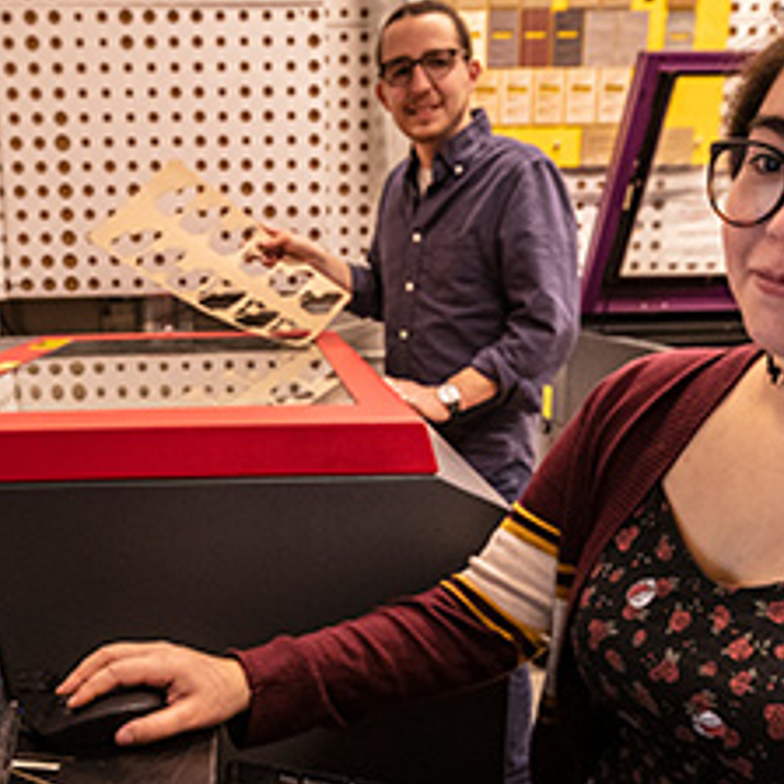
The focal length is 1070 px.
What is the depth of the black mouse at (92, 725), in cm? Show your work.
Endpoints: (19, 704), (165, 704)
Real size ~ 12.4 cm
Apparent size = 165 - 19 = 146 px
Distance from the camera = focal length * real size / apparent size = 1070 * 12.4 / 146 = 90.9 cm
